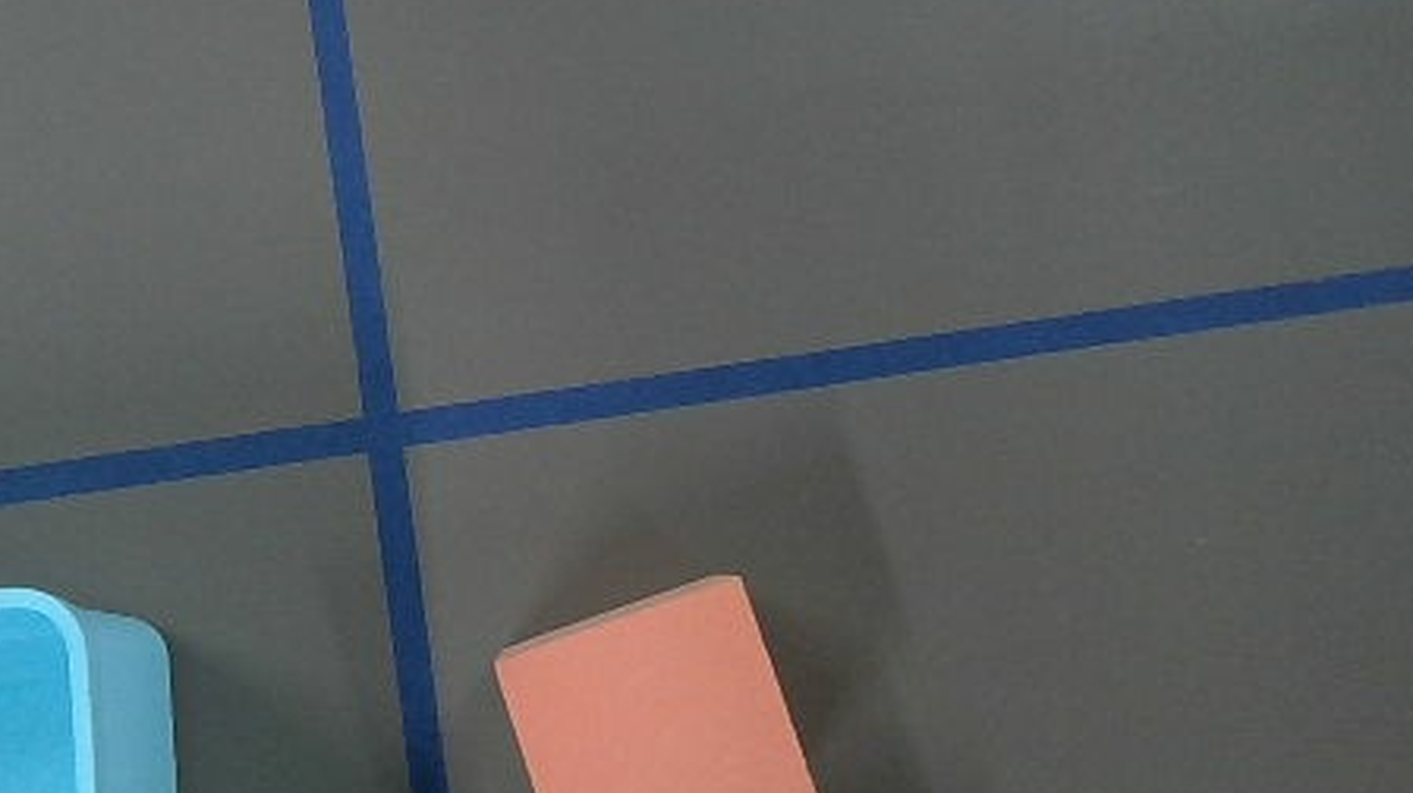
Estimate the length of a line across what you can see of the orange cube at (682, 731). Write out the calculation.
Real size ≈ 6.2 cm
Opposite edges: (533, 782), (780, 698)
Size in pixels = √((780 - 533)² + (782 - 698)²) = 261 px
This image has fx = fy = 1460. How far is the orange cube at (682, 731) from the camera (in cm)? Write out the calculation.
Depth = focal length · real size / size in pixels = 1460 · 6.2 / 261 = 34.7 cm
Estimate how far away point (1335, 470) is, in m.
0.413
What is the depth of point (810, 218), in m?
0.422
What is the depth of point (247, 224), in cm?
42.2
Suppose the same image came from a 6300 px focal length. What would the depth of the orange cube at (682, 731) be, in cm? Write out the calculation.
Depth = focal length · real size / size in pixels = 6300 · 6.2 / 261 = 149.7 cm
